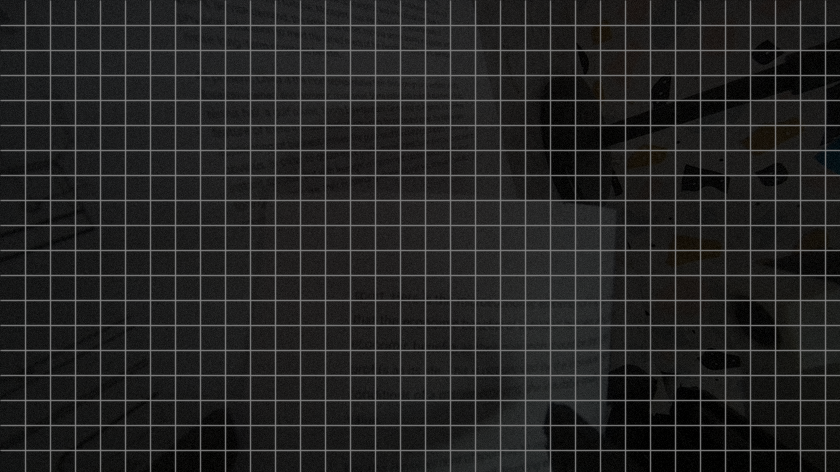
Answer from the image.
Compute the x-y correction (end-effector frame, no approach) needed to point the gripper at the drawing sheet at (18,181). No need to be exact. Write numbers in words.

three inches to the left; three inches up

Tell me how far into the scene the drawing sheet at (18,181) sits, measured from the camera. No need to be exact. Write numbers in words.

three inches

